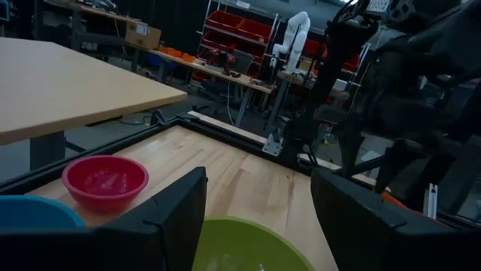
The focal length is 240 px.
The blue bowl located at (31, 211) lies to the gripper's left.
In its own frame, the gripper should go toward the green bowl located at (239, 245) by 1 cm to the left and 19 cm down.
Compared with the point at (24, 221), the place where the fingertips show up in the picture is higher.
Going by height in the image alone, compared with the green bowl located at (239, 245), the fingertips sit higher.
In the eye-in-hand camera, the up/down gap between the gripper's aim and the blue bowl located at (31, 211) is 12 cm down.
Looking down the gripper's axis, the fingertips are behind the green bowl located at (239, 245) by 16 cm.
